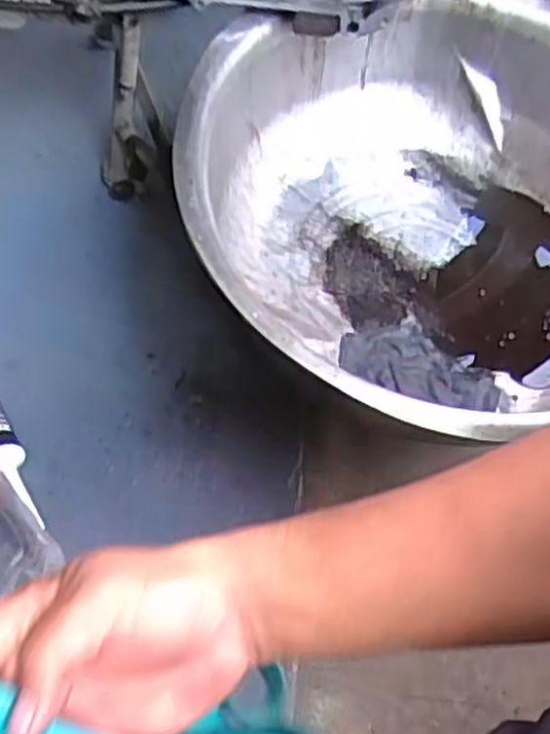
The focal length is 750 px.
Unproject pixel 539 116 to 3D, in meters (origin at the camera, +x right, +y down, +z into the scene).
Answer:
(0.279, -0.256, 0.835)

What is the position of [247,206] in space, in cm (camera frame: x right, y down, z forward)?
(-2.6, -15.5, 79.2)

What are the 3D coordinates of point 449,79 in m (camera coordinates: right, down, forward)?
(0.184, -0.294, 0.845)

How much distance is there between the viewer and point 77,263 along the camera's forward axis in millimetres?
879

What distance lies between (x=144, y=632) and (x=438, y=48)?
2.354ft

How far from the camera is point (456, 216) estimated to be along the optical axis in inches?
33.47

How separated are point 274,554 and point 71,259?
0.633 m

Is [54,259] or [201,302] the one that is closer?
[201,302]

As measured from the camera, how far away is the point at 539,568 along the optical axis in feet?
0.991

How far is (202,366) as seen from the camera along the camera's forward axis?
76.5 cm

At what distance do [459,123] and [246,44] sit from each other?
10.12 inches

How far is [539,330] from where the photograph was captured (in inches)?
30.61

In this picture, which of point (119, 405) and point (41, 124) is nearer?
point (119, 405)

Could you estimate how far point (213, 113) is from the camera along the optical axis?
69.2 centimetres

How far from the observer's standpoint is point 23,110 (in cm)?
94.2

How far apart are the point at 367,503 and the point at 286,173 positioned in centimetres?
57.4

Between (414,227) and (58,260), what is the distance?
15.53 inches

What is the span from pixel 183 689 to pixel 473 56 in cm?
73.3

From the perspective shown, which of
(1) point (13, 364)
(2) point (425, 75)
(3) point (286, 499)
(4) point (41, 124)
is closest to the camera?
(3) point (286, 499)

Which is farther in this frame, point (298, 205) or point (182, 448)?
point (298, 205)

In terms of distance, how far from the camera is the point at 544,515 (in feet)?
0.995

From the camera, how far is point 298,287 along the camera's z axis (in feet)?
2.581

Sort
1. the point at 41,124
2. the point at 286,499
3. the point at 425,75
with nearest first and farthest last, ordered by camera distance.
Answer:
the point at 286,499, the point at 425,75, the point at 41,124
